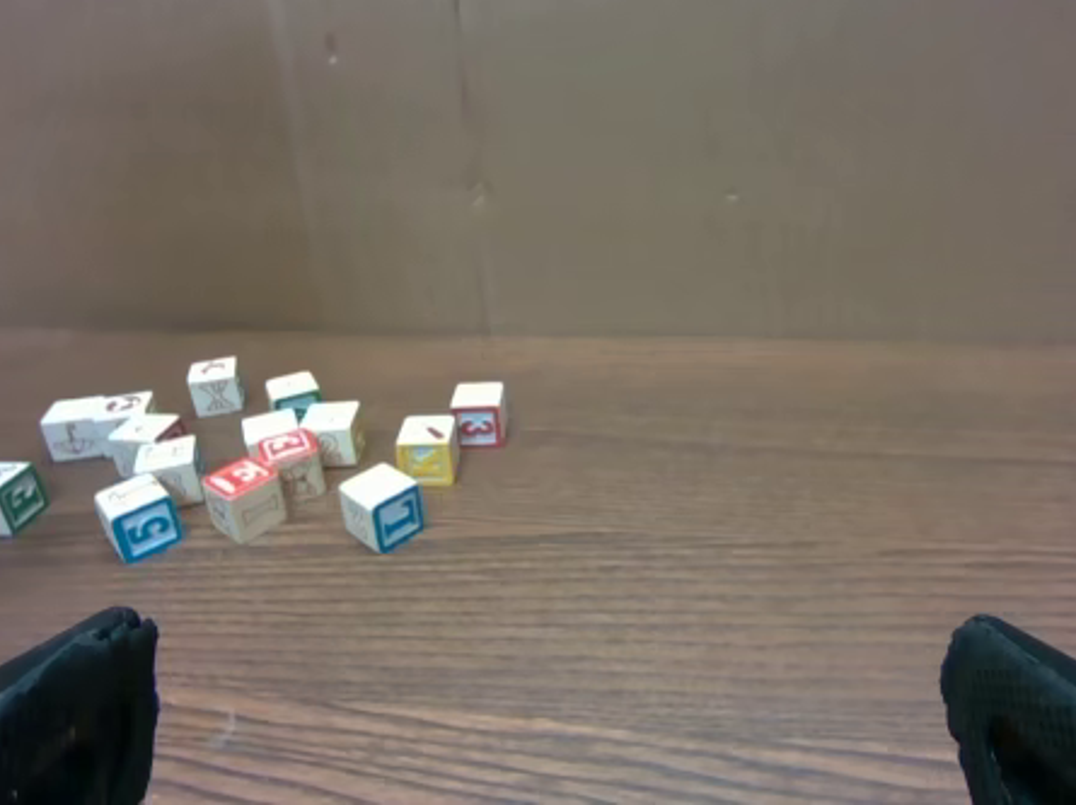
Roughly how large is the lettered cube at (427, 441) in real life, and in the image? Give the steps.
Physical span ≈ 3.9 cm
Opposite edges: (427, 417), (427, 484)
Span in pixels = 484 - 417 = 67 px
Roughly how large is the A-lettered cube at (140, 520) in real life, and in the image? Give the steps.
Physical span ≈ 4.1 cm
Opposite edges: (124, 481), (154, 552)
Span in pixels = sqrt((154 - 124)^2 + (552 - 481)^2) = 77 px
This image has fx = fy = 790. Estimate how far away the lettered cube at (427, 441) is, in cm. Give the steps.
Distance = focal length * physical span / span in pixels = 790 * 3.9 / 67 = 46.0 cm
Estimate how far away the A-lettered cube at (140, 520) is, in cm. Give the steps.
Distance = focal length * physical span / span in pixels = 790 * 4.1 / 77 = 42.1 cm
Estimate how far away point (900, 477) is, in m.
0.439
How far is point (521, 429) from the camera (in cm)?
50.8
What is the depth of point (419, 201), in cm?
61.2
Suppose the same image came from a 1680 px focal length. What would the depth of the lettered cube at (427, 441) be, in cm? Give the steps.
Distance = focal length * physical span / span in pixels = 1680 * 3.9 / 67 = 97.8 cm
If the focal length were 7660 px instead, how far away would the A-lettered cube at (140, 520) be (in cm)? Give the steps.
Distance = focal length * physical span / span in pixels = 7660 * 4.1 / 77 = 407.9 cm
